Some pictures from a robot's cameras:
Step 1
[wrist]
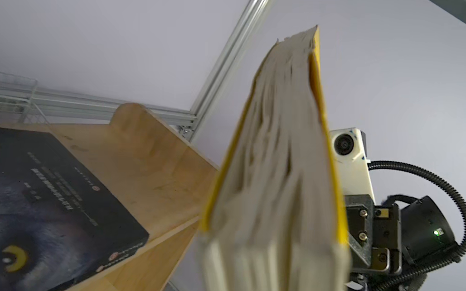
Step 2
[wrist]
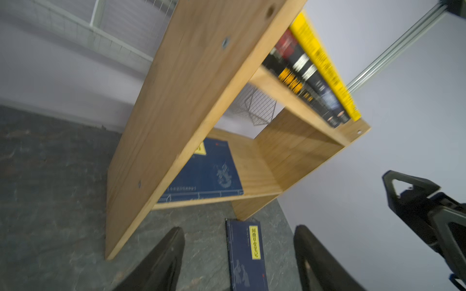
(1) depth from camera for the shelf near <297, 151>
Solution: It's 47.9 cm away.
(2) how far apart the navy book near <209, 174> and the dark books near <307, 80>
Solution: It's about 22.9 cm.
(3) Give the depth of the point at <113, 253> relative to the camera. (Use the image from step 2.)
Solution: About 30.7 cm.
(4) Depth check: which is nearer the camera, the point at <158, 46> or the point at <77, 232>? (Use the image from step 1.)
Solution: I'd say the point at <77, 232>.
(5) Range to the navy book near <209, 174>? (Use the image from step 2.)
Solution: That's 32.0 cm.
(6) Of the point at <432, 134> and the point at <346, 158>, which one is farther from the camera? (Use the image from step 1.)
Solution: The point at <432, 134> is more distant.
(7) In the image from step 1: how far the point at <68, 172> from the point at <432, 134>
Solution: Roughly 69.8 cm.
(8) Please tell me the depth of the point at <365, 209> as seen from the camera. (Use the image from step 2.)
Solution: Looks like 65.6 cm.
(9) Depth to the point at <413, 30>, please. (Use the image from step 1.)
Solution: That's 66.6 cm.
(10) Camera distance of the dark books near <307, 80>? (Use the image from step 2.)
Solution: About 16.6 cm from the camera.
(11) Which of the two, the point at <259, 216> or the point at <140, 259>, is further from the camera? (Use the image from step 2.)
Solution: Farther: the point at <259, 216>
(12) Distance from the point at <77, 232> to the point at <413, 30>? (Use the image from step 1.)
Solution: ~73.8 cm
